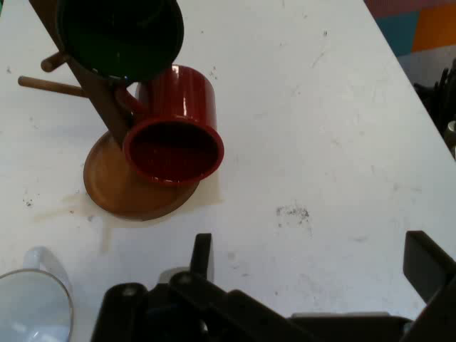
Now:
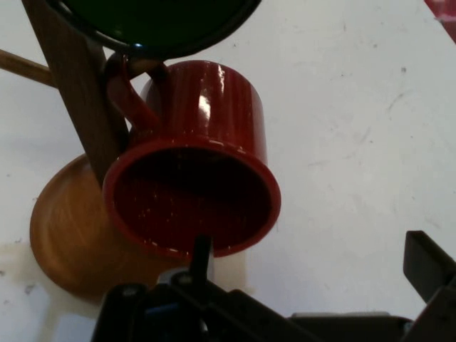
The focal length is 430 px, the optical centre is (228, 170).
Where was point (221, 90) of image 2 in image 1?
[181, 83]
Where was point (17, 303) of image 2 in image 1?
[85, 226]
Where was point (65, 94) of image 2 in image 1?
[92, 100]
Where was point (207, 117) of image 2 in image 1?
[175, 102]
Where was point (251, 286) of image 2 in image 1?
[222, 197]
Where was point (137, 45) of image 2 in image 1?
[125, 77]
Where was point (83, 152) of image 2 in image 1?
[107, 130]
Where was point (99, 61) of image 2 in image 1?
[108, 82]
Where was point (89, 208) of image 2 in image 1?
[117, 165]
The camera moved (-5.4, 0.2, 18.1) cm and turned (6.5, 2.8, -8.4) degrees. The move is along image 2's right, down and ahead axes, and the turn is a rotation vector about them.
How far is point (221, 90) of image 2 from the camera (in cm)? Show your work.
Same point in image 1: (181, 83)
Lens distortion: small
Without the rotation = (181, 83) rotated by (-6.5, -2.8, 8.4) degrees = (170, 125)
Shift in x = 170 - 221 = -51 px
Pixels from centre = 170 - 228 = -58 px
Depth = (focal length * move right - pixels from centre * move ahead) / shift = (430 * (-5.4) - (-58) * 18.1) / (-51) = (-2322 - (-1049.8)) / (-51) = -1272.2 / (-51) = 24.9 cm
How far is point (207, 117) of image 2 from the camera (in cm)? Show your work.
Same point in image 1: (175, 102)
Lens distortion: small
Without the rotation = (175, 102) rotated by (-6.5, -2.8, 8.4) degrees = (161, 142)
Shift in x = 161 - 207 = -46 px
Pixels from centre = 161 - 228 = -67 px
Depth = (focal length * move right - pixels from centre * move ahead) / shift = (430 * (-5.4) - (-67) * 18.1) / (-46) = (-2322 - (-1212.7)) / (-46) = -1109.3 / (-46) = 24.1 cm
